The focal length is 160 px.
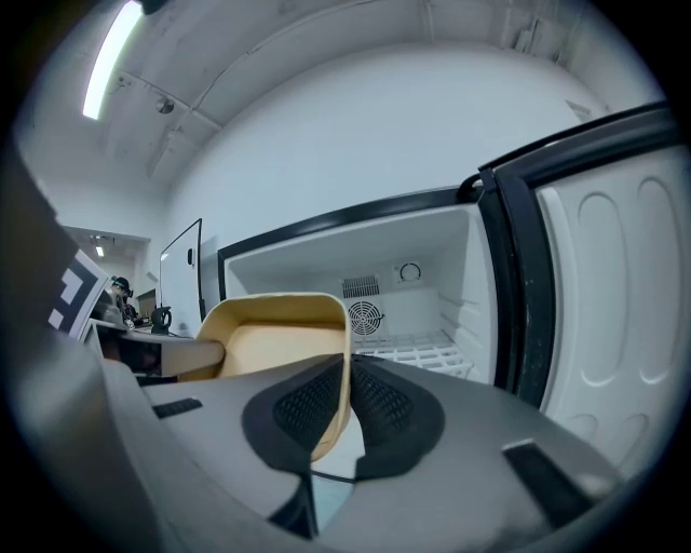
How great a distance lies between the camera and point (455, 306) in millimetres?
232

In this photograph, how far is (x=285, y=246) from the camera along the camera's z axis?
211 mm

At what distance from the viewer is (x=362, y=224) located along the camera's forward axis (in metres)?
0.179

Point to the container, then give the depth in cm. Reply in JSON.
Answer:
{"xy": [276, 340], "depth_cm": 15.0}

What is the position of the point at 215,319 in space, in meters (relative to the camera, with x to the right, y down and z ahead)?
(-0.144, 0.049, 0.148)

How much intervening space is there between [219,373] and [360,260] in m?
0.308

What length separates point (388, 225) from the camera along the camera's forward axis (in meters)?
0.178

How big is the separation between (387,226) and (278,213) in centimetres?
81.7

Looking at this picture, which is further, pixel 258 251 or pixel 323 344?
pixel 258 251

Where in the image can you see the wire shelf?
(416, 352)

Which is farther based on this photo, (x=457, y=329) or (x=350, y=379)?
(x=457, y=329)

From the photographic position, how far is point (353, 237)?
20.3cm

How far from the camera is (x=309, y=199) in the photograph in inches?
29.92

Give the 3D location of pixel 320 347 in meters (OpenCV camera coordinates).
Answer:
(-0.024, 0.067, 0.141)

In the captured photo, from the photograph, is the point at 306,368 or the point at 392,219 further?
the point at 392,219

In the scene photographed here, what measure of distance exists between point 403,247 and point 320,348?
217 millimetres

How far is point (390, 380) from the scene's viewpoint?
7.1 centimetres

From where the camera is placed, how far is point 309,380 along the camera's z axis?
2.78 inches

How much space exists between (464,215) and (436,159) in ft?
2.157
